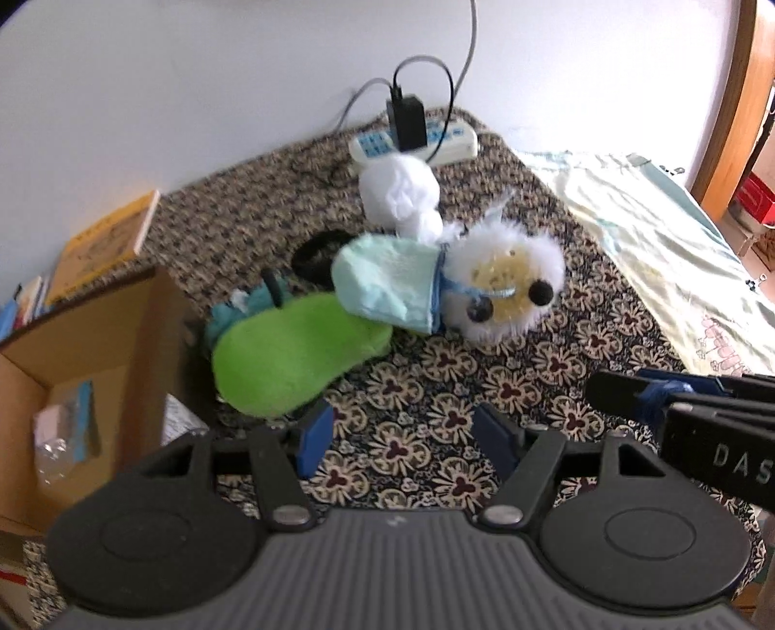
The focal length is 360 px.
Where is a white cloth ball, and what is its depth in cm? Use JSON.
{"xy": [400, 192], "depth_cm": 30.9}
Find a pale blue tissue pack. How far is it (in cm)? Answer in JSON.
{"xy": [388, 286], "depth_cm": 23.5}
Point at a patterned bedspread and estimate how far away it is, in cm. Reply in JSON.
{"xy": [436, 402], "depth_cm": 26.6}
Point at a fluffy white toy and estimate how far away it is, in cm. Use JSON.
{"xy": [504, 291], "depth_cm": 25.0}
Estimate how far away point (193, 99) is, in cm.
42.7
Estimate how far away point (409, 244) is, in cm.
27.8
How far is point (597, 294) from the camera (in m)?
0.30
